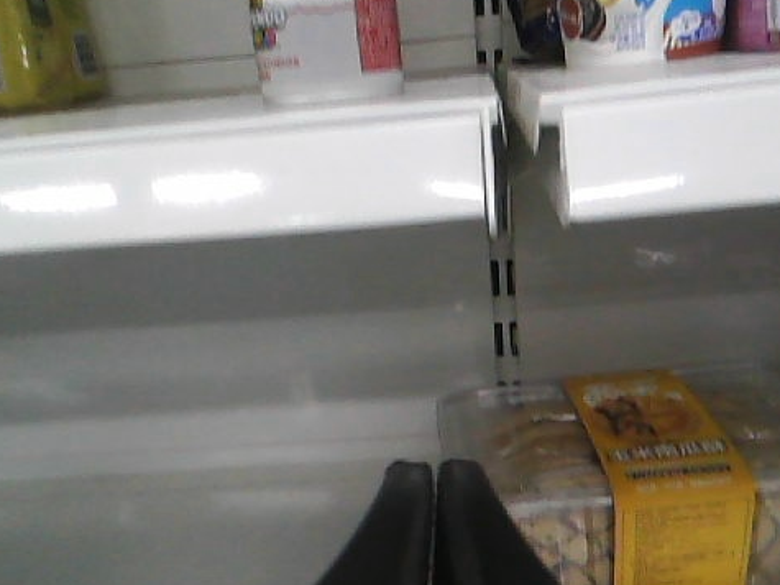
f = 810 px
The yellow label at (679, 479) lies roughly 0.329 m from the fingertips.
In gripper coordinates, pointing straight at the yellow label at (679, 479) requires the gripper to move down.
